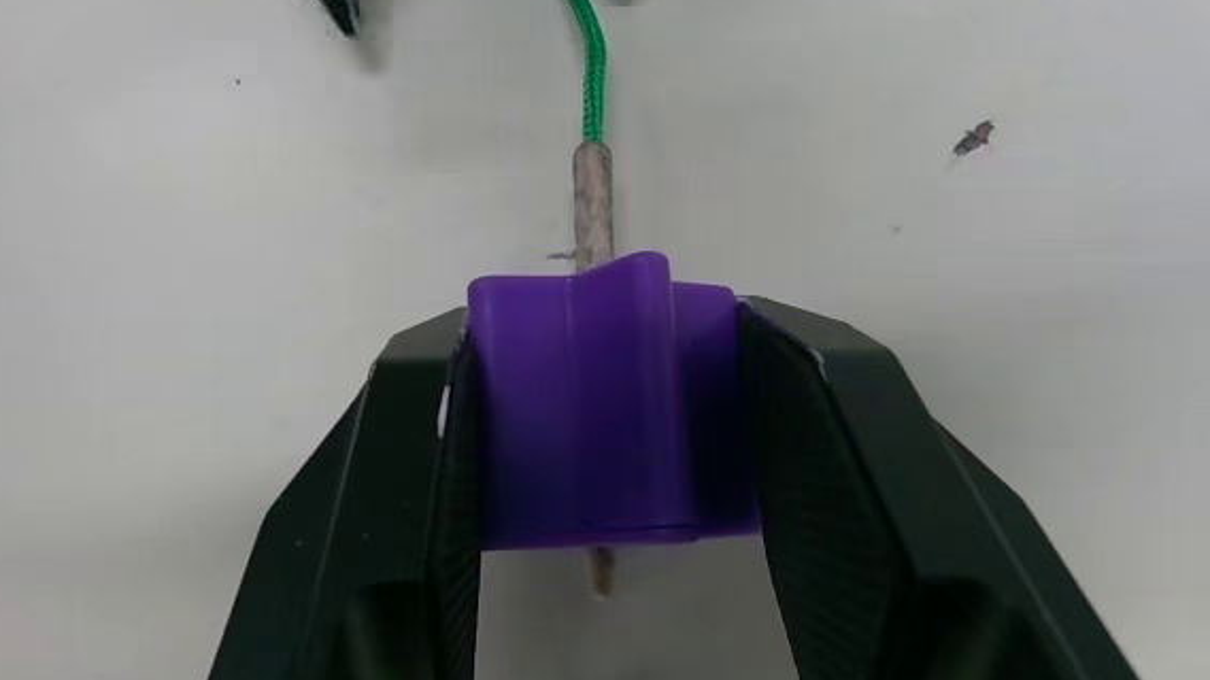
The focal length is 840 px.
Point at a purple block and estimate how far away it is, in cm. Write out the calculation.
Position in the image: (611, 421)
Endpoints: (603, 266), (621, 542)
Span in the image = √((621 − 603)² + (542 − 266)²) = 277 px
True span ≈ 2.7 cm
Depth = focal length × true span ÷ span in the image = 840 × 2.7 ÷ 277 = 8.2 cm
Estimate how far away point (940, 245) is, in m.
0.117
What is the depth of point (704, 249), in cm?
11.5
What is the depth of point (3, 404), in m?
0.112
